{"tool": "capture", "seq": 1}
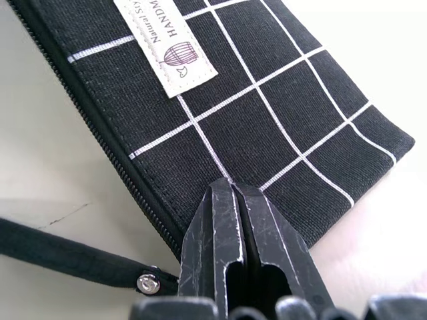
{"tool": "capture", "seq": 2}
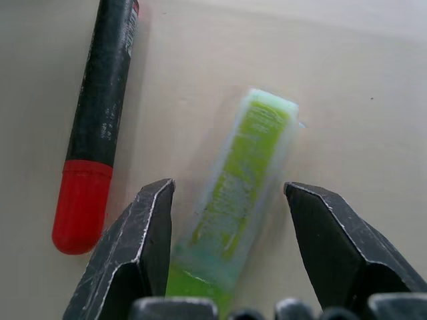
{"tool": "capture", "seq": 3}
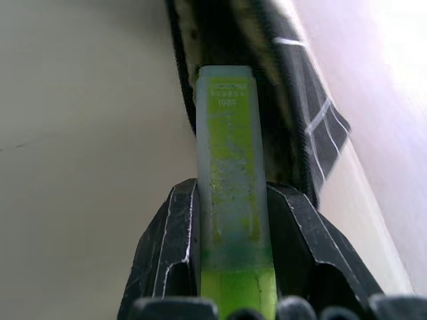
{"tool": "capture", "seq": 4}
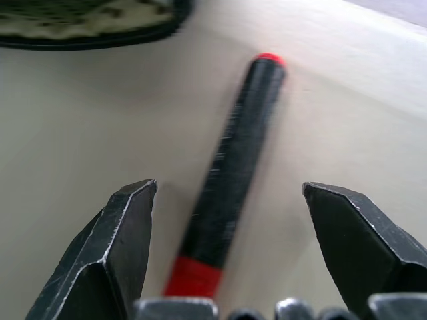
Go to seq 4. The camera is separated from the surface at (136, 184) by 91 mm.
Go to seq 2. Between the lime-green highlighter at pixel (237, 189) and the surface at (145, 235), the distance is 45 mm.
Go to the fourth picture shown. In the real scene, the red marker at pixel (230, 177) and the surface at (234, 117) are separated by 27 mm, point to point.
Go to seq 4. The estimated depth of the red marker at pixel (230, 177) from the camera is 105 mm.
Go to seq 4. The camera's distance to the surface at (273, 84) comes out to 119 mm.
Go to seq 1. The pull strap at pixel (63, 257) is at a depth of 89 mm.
